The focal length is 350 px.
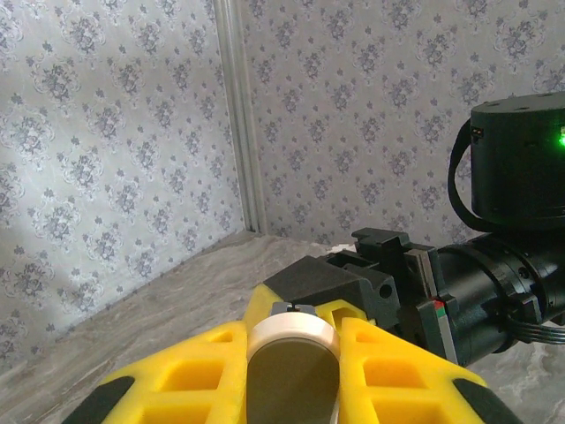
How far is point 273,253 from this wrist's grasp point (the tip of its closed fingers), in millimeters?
630

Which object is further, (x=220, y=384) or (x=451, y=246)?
(x=451, y=246)

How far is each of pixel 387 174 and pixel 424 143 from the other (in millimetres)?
89

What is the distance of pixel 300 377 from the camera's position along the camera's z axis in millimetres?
79

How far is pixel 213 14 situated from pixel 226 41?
2.34 inches

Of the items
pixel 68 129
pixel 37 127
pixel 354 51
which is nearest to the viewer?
pixel 37 127

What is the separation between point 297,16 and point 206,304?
22.16 inches

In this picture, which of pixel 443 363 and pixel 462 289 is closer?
pixel 443 363

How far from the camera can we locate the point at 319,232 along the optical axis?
810 mm

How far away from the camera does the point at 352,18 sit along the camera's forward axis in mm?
617

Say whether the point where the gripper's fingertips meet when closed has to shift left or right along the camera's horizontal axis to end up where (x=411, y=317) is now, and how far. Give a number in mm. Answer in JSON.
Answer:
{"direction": "right", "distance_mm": 52}

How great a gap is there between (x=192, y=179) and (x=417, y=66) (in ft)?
1.571

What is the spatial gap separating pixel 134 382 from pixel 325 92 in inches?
27.30

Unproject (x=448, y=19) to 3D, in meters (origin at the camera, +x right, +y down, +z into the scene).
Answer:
(0.256, -0.304, 0.541)

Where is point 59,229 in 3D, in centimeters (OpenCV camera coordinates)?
(-34.2, 2.5, 51.6)

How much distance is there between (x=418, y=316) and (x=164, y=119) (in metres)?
0.628

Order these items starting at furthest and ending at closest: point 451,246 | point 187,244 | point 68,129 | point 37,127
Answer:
point 187,244, point 68,129, point 37,127, point 451,246

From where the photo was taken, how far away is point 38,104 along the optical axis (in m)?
0.479

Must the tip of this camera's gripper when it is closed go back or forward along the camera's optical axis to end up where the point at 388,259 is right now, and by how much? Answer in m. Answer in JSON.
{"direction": "forward", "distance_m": 0.073}

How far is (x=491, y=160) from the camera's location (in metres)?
0.172

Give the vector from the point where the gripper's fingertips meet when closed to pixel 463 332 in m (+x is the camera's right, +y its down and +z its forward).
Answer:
(0.079, 0.020, 0.064)

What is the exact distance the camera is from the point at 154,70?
0.626 m

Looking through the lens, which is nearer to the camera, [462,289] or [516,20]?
[462,289]

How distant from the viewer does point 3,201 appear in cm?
45.5

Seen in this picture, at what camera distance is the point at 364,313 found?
0.138m

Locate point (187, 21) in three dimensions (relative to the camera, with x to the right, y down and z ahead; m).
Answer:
(-0.196, -0.377, 0.679)

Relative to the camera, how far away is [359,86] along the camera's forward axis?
0.651 metres
